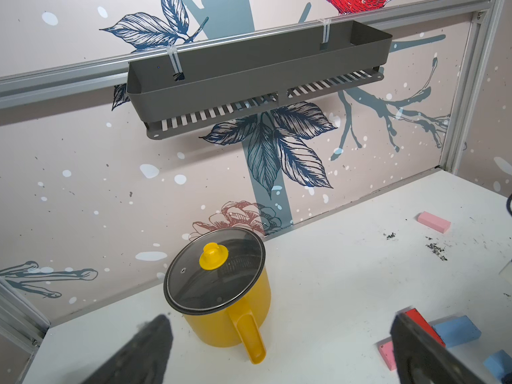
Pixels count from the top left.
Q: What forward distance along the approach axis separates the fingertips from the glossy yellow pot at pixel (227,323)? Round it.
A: 16 centimeters.
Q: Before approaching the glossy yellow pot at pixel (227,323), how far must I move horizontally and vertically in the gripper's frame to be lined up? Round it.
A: Left 8 centimeters, down 23 centimeters.
